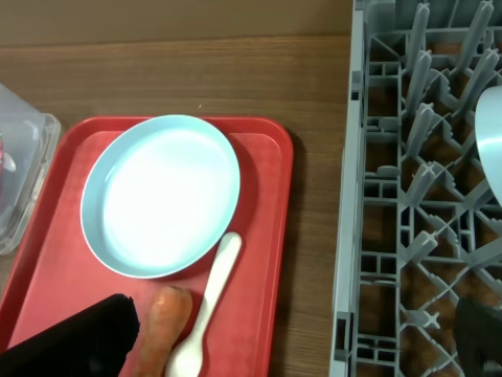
(1) Measuring sideways from the red tray at (60, 282), which edge of the frame, left or right, could a ruler reach in the shortest distance?
Solution: left
(2) As the camera sees it, are both 'the gripper isn't right of the carrot' and 'the carrot isn't left of the gripper' true?
Solution: no
